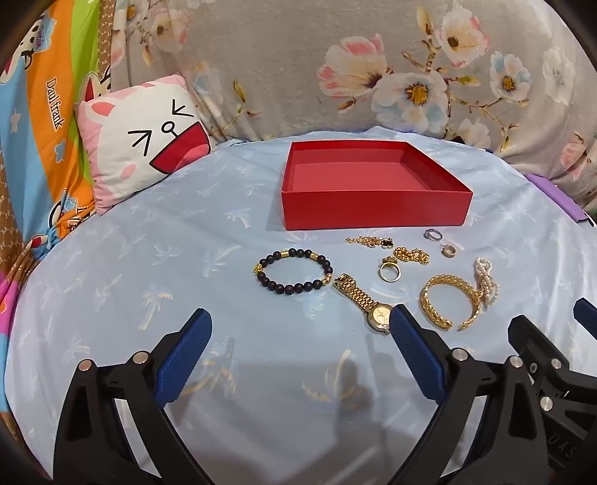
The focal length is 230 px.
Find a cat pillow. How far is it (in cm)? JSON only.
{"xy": [140, 133], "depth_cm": 39.4}
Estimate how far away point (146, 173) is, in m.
0.42
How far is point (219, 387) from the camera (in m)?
0.13
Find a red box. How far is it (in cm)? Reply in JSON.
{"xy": [378, 196], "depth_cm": 23.4}
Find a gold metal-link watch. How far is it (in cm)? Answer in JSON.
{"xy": [378, 312], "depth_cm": 16.1}
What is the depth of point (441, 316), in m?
0.15
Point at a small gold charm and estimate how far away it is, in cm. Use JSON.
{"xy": [369, 241], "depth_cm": 23.8}
